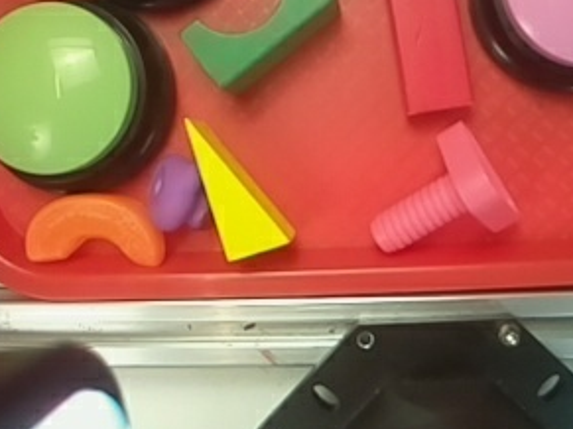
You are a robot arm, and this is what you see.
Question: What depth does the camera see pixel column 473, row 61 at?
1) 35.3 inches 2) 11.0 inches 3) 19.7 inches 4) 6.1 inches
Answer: 2)

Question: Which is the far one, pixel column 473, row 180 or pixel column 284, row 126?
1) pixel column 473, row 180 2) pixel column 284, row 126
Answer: 2)

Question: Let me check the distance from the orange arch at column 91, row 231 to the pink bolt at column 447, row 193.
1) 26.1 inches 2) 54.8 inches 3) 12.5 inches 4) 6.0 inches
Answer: 4)

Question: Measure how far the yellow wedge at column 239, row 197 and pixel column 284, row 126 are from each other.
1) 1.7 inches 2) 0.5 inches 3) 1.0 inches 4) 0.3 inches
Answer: 1)

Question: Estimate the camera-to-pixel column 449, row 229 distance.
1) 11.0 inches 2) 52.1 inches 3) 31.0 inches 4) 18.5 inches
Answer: 1)

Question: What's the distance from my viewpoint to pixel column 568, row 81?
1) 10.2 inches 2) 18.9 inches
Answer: 1)

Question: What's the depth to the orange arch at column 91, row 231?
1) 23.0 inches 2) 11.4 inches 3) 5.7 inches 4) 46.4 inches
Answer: 2)

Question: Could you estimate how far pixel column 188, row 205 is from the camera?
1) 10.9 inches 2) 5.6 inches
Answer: 1)

